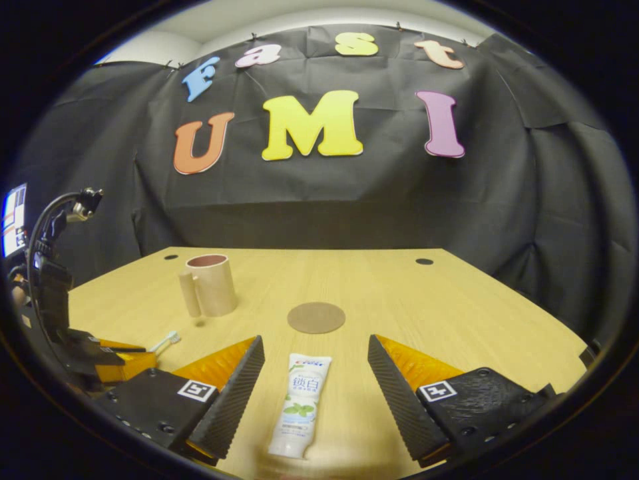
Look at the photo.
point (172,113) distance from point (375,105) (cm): 98.8
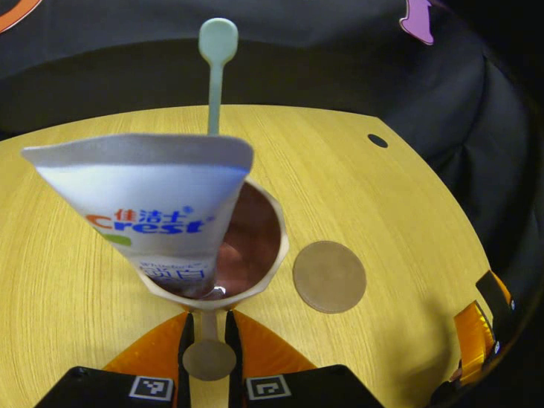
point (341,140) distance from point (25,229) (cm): 55.5
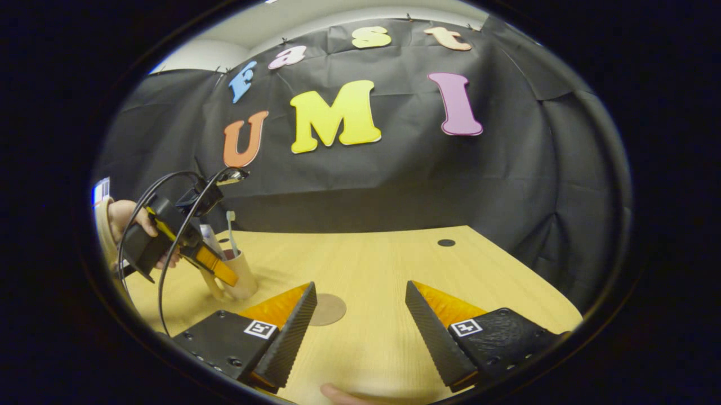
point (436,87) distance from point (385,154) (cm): 36.9
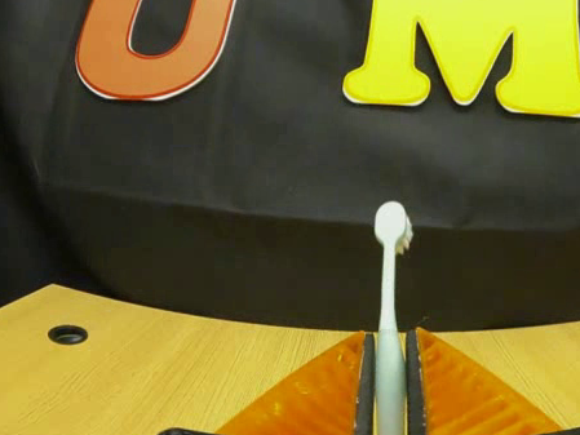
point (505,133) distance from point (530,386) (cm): 33.6
